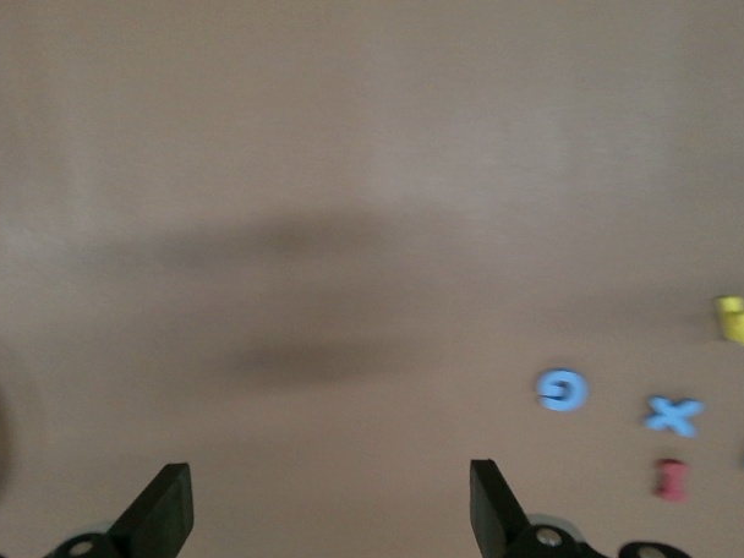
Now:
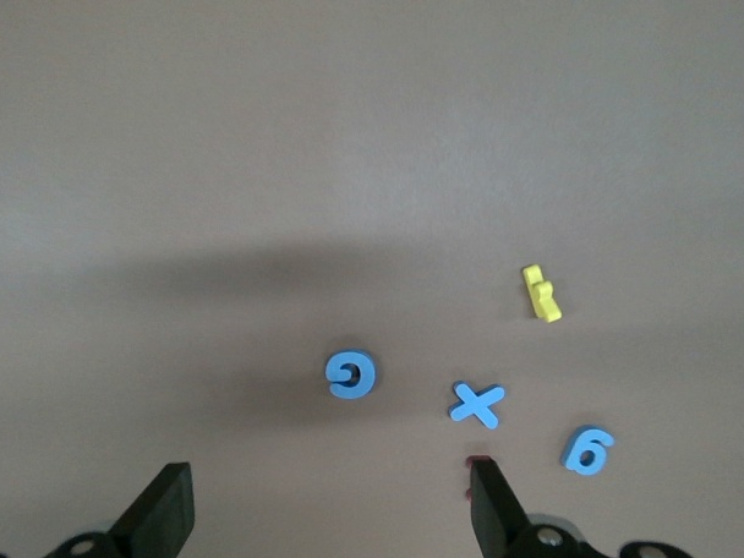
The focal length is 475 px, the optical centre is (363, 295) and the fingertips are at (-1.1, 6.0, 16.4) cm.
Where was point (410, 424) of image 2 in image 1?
[608, 431]
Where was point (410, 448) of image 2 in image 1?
[607, 452]
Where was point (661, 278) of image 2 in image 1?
out of view
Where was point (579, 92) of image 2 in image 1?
out of view
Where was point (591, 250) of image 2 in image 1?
out of view
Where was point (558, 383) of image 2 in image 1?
out of view
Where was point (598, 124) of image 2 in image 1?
out of view
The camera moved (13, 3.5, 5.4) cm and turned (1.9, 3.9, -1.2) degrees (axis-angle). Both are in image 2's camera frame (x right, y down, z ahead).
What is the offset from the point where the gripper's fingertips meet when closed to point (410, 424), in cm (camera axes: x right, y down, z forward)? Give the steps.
In image 1: (608, 431)
Lens distortion: small
Corrected for the turn = (608, 431) rotated by (-1.9, -3.9, 1.2) degrees = (568, 448)
Parallax in x = 568 - 410 = 158 px
Pixels from centre = 568 - 363 = 205 px
Depth = (focal length × move right - pixels from centre × move ahead) / parallax = (475 × 13 - 205 × 5.4) / 158 = (6175 - 1107) / 158 = 5068 / 158 = 32.1 cm
Right of the camera = (x - centre x) × depth / focal length = (410 - 363) × 32.1 / 475 = 3.2 cm
Down from the camera = (y - centre y) × depth / focal length = (424 - 295) × 32.1 / 475 = 8.7 cm
From the fingertips = (right, down, depth) - fingertips = (3.2, 8.7, 32.1) - (-1.1, 6.0, 16.4) = (4.3, 2.7, 15.7) cm
Between the fingers? no
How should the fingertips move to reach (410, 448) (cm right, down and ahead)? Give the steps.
In image 1: (607, 452)
Lens distortion: small
Corrected for the turn = (607, 452) rotated by (-1.9, -3.9, 1.2) degrees = (567, 469)
Parallax in x = 567 - 410 = 157 px
Pixels from centre = 567 - 363 = 204 px
Depth = (focal length × move right - pixels from centre × move ahead) / parallax = (475 × 13 - 204 × 5.4) / 157 = (6175 - 1101.6) / 157 = 5073.4 / 157 = 32.3 cm
Right of the camera = (x - centre x) × depth / focal length = (410 - 363) × 32.3 / 475 = 3.2 cm
Down from the camera = (y - centre y) × depth / focal length = (448 - 295) × 32.3 / 475 = 10.4 cm
From the fingertips = (right, down, depth) - fingertips = (3.2, 10.4, 32.3) - (-1.1, 6.0, 16.4) = (4.3, 4.4, 15.9) cm
Between the fingers? no
